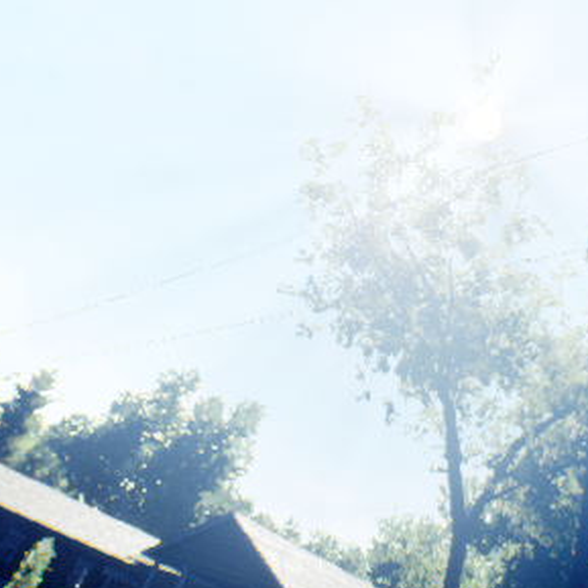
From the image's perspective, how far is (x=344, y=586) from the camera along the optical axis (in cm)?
2793

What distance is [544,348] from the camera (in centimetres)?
2106

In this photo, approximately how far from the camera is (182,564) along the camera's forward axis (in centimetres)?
2954

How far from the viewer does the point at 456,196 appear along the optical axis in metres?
19.4

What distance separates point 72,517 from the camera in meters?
49.3

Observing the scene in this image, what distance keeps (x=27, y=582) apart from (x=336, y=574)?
42.3 feet

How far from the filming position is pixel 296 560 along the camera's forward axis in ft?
88.3

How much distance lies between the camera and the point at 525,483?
1856cm

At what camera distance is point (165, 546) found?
30473 mm

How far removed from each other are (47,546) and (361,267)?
18871mm

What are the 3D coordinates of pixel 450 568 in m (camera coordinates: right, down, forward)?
(4.55, 7.42, 18.64)

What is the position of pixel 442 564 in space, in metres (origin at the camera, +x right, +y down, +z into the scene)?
(18.73, 31.66, 80.79)

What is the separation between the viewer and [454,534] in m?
19.1

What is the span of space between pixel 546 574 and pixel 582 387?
2129cm

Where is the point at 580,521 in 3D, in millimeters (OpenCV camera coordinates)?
(3657, 2799, 8102)
